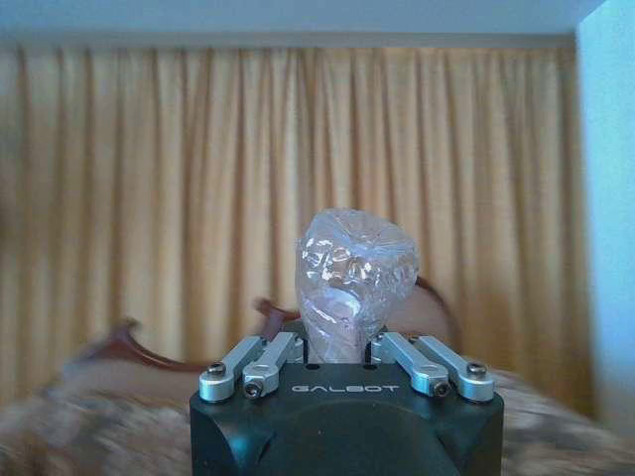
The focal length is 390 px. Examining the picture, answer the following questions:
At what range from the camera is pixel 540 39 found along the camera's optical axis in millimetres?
2167

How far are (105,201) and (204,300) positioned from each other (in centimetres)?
78.3

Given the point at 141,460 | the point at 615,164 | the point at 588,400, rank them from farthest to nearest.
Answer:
the point at 588,400, the point at 615,164, the point at 141,460

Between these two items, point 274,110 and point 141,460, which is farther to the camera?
point 274,110

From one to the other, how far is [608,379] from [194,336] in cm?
202.6

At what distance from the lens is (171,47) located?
2187 millimetres

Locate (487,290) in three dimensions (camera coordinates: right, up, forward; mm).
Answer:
(1008, -288, 2234)

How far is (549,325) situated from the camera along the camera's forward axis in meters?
2.231

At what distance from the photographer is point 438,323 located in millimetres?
1588

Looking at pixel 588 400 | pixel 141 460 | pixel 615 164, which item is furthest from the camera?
pixel 588 400

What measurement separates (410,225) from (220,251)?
1068 millimetres

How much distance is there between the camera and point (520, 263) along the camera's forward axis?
7.249 feet

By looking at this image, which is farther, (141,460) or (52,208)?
(52,208)

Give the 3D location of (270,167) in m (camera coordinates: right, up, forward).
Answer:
(-0.241, 0.413, 2.188)

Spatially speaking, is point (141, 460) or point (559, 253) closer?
point (141, 460)

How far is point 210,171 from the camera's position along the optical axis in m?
2.194

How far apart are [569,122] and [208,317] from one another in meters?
2.388

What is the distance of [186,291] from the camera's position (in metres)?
2.130

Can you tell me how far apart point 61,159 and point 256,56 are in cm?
124.4

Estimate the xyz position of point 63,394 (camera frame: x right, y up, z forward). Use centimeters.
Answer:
(-97.2, -60.2, 149.9)

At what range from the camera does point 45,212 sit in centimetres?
212.7

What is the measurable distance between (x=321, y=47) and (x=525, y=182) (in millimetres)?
1438

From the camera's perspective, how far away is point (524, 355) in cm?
214.2
